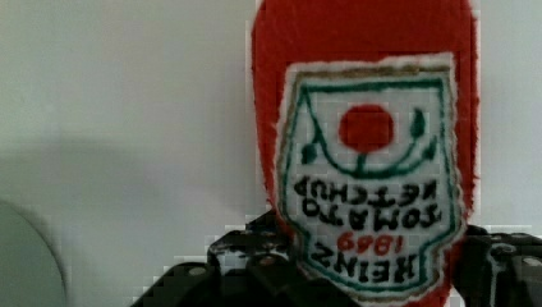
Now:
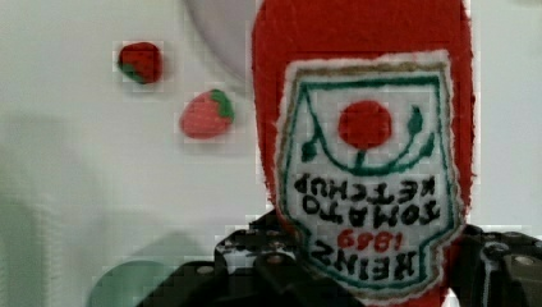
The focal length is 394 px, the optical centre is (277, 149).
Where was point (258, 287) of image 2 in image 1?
on the gripper
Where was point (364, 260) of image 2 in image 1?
moved
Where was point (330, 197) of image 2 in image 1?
moved
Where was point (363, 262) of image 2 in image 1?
moved
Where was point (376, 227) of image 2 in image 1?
moved
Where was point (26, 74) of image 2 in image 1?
out of view
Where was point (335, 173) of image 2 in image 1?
moved
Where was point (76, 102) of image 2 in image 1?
out of view
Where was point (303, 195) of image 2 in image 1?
moved
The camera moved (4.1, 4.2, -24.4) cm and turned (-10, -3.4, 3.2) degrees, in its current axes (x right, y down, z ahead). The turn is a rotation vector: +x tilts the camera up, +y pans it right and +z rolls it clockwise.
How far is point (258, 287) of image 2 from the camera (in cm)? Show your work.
Same point in image 1: it moves with the camera, so can't triangulate
Depth by eye ≈ 10.5 cm
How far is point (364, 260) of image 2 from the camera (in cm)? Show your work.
Same point in image 1: it moved, so can't triangulate
Depth by eye ≈ 11.7 cm
